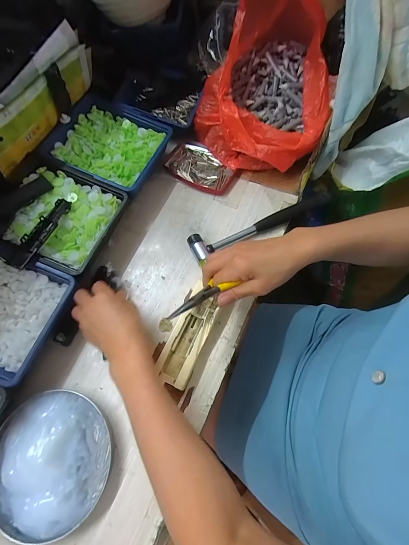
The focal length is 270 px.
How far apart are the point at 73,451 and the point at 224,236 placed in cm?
34.5

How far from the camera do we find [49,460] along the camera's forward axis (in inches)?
12.11

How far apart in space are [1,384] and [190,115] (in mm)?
495

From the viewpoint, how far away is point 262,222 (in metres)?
0.425

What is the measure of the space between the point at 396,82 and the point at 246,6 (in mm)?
243

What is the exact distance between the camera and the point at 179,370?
1.146 feet

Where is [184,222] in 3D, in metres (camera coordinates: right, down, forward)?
(-0.034, -0.083, 0.452)

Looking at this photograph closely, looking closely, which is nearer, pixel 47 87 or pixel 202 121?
pixel 47 87

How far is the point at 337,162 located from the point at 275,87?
0.558ft

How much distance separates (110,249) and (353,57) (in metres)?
0.439

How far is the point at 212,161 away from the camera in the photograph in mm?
486

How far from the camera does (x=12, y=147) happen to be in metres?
0.391

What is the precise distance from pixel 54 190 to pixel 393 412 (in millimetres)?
480

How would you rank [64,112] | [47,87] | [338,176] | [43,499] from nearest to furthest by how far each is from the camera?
1. [43,499]
2. [47,87]
3. [64,112]
4. [338,176]

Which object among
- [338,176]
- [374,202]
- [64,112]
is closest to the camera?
[64,112]

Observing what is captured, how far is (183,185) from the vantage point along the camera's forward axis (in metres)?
0.475

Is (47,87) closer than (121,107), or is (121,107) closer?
(47,87)

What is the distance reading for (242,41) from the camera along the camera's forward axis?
0.452 metres

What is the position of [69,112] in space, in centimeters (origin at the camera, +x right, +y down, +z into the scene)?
(-21.6, -25.7, 43.9)

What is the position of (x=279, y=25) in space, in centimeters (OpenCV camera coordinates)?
(11.2, -36.9, 40.9)

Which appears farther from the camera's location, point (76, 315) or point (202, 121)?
point (202, 121)

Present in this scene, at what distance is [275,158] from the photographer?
16.79 inches

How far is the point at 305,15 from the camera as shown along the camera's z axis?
37.9 cm
